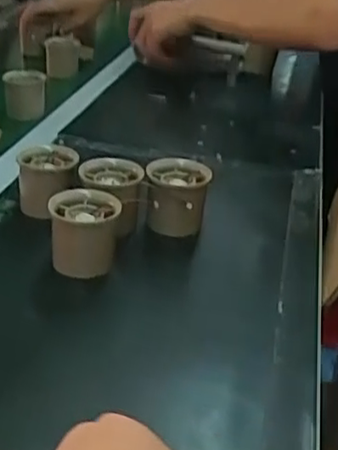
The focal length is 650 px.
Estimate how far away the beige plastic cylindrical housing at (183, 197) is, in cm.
58.1
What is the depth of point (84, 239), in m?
0.499
